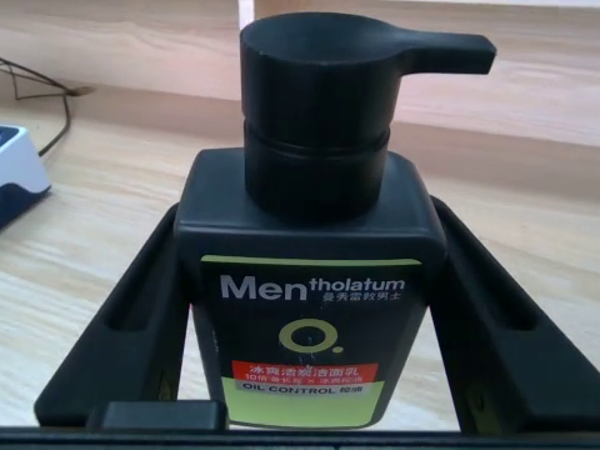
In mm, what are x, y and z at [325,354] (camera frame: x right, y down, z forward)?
(7, 34, 109)

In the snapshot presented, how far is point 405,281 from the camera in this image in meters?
0.095

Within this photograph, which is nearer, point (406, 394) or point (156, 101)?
point (406, 394)

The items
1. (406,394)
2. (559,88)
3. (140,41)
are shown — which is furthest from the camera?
(140,41)

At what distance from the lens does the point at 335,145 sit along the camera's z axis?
79 mm

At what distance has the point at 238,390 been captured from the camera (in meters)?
0.118

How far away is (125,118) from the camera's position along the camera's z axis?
0.532 m

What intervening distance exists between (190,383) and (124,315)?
177 millimetres

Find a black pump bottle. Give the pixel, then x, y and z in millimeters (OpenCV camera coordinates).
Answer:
[309,250], at (2, 6, 89)

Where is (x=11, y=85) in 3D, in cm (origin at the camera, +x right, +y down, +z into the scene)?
(-48.2, -23.3, 65.5)

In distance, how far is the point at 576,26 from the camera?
1.225ft

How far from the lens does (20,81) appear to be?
659 millimetres

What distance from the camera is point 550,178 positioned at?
418 millimetres

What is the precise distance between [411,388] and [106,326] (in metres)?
0.206

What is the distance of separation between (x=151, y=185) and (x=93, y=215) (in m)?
0.066

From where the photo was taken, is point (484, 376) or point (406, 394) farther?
point (406, 394)

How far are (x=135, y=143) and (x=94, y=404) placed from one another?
46.8 centimetres

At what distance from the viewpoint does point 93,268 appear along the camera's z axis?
0.312 meters
